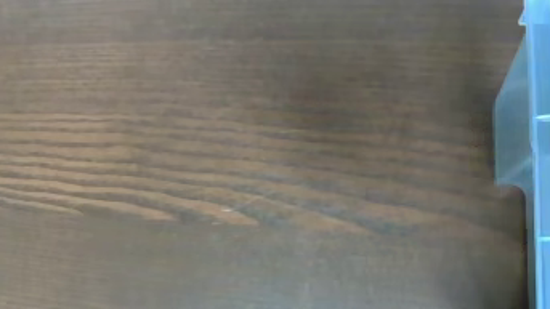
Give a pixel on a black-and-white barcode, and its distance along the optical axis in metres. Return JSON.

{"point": null, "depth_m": null}

Point to the tub, then give the depth in metres. Return JSON.

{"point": [547, 184], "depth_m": 0.22}

From where this photo was taken, how far away is the spot at pixel x=414, y=181 in metres? Return JSON.

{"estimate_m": 0.36}

